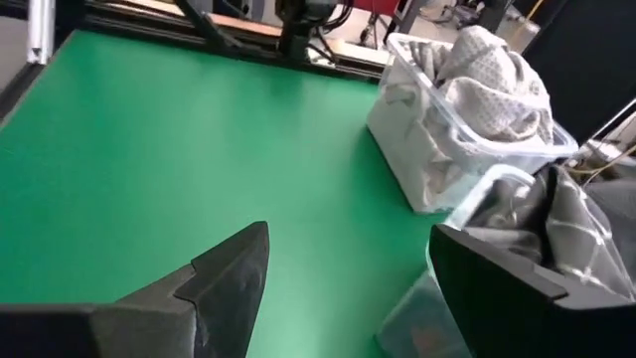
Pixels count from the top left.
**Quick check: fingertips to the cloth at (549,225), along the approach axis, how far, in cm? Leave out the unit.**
11.7

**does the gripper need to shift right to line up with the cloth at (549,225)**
yes

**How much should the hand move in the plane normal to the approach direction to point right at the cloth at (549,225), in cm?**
right 16.0, then down 6.1

